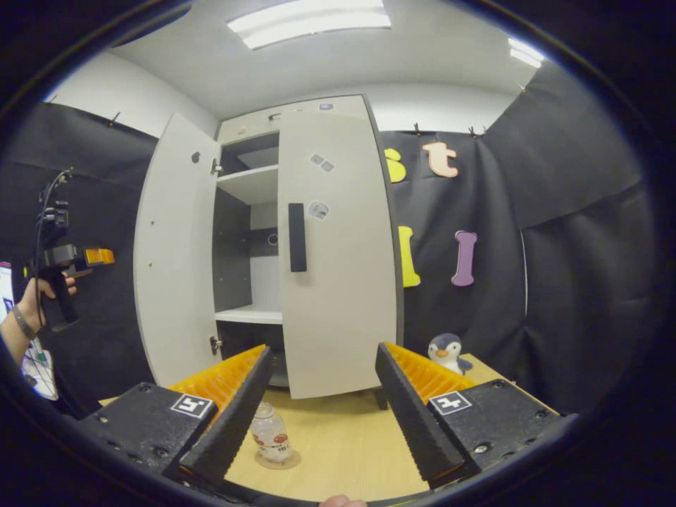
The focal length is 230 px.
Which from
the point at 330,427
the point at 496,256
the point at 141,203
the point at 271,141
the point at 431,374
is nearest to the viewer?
the point at 431,374

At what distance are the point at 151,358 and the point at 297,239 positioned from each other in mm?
443

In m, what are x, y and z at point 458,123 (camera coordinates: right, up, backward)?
(0.798, 0.942, -1.073)

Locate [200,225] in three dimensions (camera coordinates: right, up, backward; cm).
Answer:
(-37.1, 8.9, -52.7)

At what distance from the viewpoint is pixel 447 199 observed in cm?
102.6

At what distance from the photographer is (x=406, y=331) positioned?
1.01 meters

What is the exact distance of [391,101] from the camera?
1.19m

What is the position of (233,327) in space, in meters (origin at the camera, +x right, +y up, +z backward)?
(-0.347, -0.282, -0.663)

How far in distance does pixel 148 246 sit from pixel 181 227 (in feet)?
0.39

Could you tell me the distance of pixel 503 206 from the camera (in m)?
0.95

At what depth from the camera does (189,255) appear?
0.48 m

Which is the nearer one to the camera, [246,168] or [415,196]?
[246,168]

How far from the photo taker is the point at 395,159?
3.685 feet

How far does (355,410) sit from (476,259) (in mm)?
927

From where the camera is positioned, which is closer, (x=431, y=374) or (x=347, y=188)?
(x=431, y=374)

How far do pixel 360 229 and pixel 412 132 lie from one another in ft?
3.51

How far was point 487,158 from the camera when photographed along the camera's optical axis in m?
0.98

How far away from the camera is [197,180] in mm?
499

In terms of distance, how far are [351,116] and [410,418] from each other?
0.70 meters

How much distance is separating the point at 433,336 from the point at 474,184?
92.1 cm

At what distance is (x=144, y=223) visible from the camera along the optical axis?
332 mm

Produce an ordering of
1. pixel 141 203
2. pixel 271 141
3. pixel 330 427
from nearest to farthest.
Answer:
pixel 141 203, pixel 330 427, pixel 271 141

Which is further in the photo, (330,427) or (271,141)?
(271,141)
